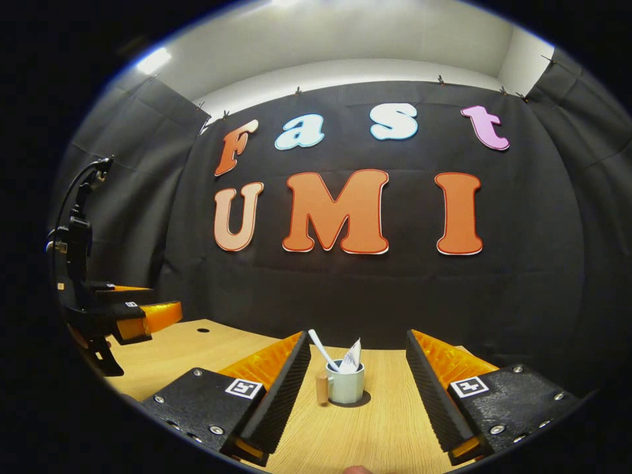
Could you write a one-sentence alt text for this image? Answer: A fisheye view between two black and orange gripper fingers shows a pale mug on a wooden table, with colourful letters on a dark curtain behind.
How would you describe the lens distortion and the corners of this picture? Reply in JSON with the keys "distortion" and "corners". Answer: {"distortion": "strong fisheye curve", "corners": "black"}
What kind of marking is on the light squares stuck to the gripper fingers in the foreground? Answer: Black-and-white blocky tag patterns
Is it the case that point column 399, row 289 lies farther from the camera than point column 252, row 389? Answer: yes
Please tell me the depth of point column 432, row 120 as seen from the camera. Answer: 563 mm
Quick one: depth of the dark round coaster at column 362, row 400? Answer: 274 mm
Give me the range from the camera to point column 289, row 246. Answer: 714 mm
